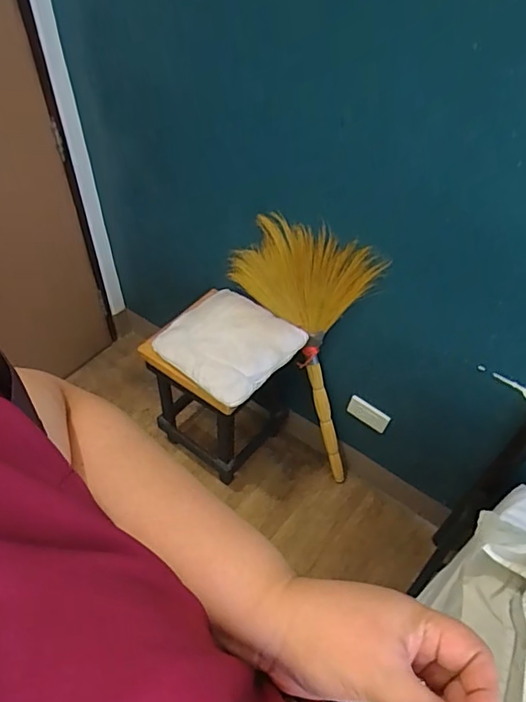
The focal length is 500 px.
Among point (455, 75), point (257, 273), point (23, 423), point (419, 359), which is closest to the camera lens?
point (23, 423)

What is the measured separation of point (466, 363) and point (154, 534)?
1.01 metres

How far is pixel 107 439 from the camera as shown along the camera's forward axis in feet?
1.11

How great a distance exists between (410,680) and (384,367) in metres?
1.09

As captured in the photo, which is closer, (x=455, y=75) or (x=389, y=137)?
(x=455, y=75)

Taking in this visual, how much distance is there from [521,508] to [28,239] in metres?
1.44

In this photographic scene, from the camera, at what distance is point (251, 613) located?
0.26m

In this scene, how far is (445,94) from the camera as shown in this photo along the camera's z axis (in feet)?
2.98

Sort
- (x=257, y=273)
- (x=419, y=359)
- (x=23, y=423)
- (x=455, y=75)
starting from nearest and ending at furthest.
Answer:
(x=23, y=423) < (x=455, y=75) < (x=419, y=359) < (x=257, y=273)

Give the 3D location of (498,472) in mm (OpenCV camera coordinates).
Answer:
(549, 293, 1170)

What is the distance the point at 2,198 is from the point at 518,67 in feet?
3.64

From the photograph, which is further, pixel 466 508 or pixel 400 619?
pixel 466 508

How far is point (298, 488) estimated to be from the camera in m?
1.60

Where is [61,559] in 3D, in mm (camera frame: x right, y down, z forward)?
(-86, 89, 197)

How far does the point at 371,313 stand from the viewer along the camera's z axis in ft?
3.96

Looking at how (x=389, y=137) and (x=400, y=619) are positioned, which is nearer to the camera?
(x=400, y=619)

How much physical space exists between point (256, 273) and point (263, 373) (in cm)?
27.1

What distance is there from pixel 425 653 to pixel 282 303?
114.7cm

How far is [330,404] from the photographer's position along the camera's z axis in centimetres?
147.1

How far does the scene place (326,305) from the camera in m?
1.26

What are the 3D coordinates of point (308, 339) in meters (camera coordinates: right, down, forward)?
(0.116, -0.016, 1.348)

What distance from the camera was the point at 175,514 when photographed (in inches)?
11.94

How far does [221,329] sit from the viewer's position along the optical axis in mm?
1324
